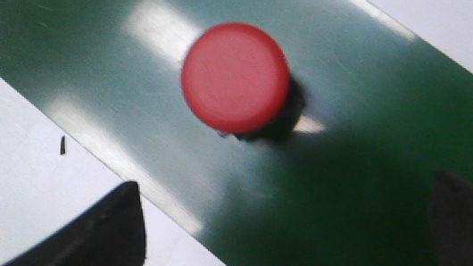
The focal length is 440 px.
From the image, the width of the red button at [235, 78] is estimated at 1.3in.
